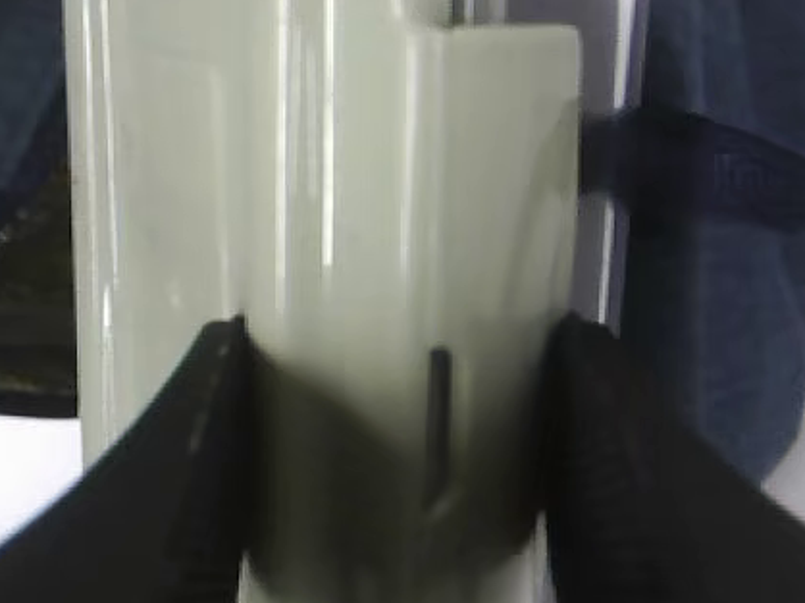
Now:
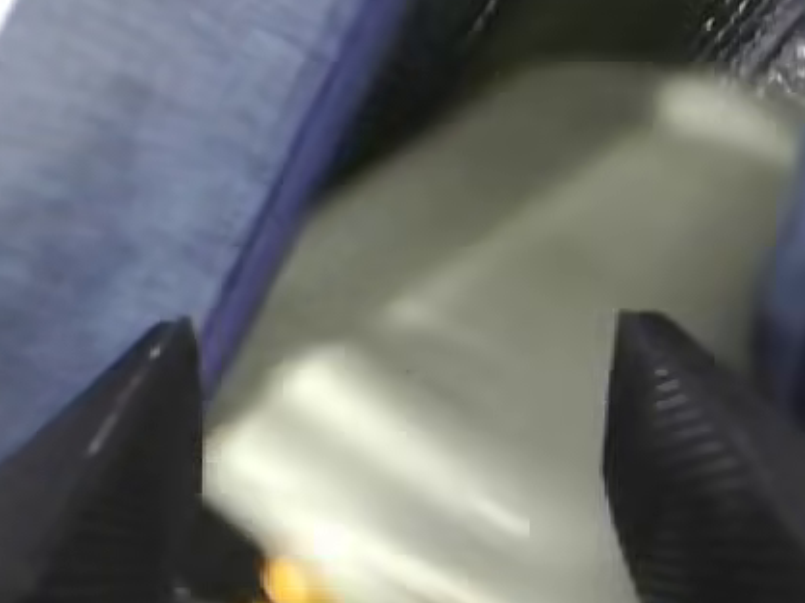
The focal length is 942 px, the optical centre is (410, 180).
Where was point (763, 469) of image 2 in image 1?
on the gripper
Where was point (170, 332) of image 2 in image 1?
on the gripper
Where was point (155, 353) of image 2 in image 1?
on the gripper
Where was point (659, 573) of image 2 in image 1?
on the gripper
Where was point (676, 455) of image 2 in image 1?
on the gripper
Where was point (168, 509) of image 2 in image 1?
on the gripper
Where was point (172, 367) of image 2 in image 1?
on the gripper
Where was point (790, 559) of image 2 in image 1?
on the gripper
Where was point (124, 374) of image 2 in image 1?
on the gripper
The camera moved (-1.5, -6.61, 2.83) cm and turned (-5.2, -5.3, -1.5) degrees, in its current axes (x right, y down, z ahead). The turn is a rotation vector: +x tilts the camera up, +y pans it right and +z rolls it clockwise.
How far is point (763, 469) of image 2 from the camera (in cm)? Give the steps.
Match in image 1: it moves with the camera, so can't triangulate
Depth by eye: about 8.2 cm
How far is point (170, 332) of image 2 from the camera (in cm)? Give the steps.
Match in image 1: it moves with the camera, so can't triangulate
Depth by eye: about 11.1 cm
